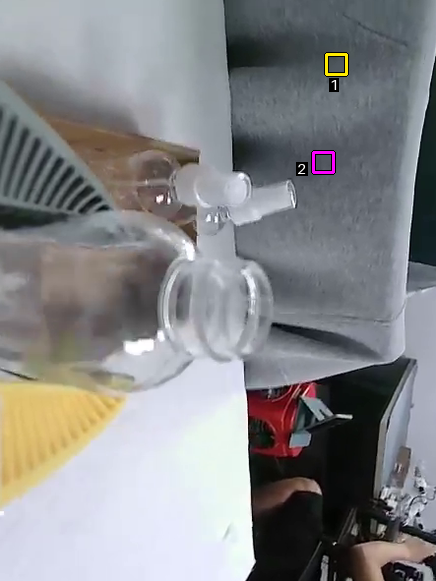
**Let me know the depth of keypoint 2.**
44.6 cm

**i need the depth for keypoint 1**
41.8 cm

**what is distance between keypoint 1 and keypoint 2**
8.7 cm

